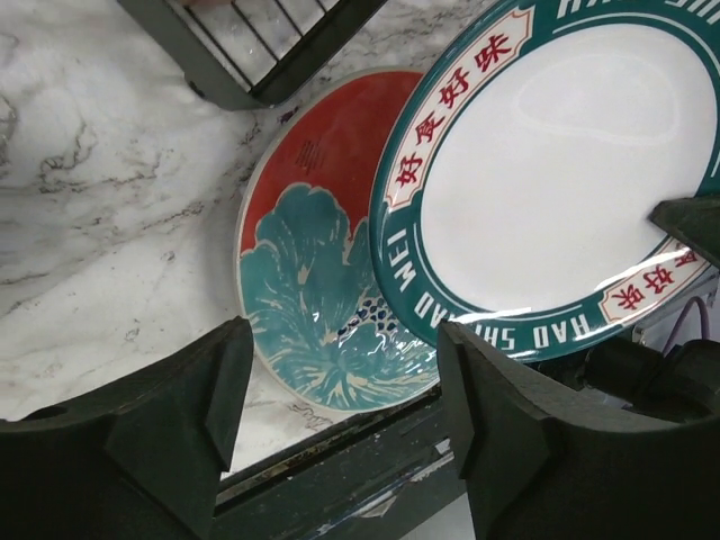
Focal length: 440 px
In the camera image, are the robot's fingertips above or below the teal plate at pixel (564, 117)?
Below.

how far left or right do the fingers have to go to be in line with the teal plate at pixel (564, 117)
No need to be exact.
98 millimetres right.

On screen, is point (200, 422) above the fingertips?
No.

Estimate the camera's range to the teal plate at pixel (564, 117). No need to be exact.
Roughly 198 millimetres.

